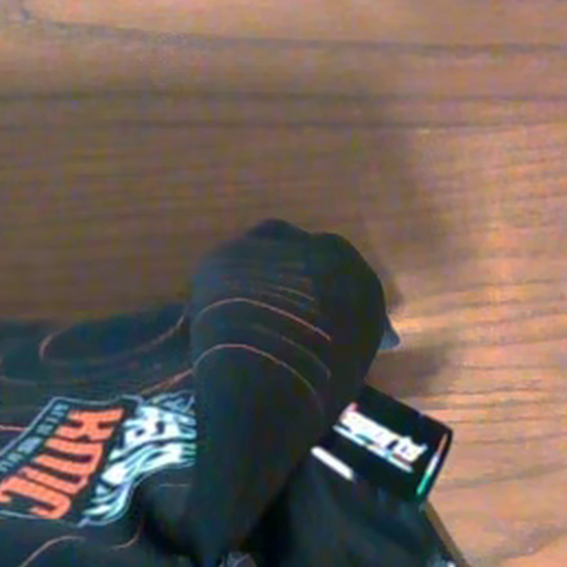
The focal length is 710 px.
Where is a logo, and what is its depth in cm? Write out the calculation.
Location: (92, 448)
Endpoints: (61, 400), (66, 519)
Apparent span = √((66 − 61)² + (519 − 400)²) = 119 px
Real span ≈ 4.7 cm
Distance = focal length × real span ÷ apparent span = 710 × 4.7 ÷ 119 = 28.0 cm
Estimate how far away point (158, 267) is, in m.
0.277
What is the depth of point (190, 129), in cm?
26.9
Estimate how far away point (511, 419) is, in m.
0.271
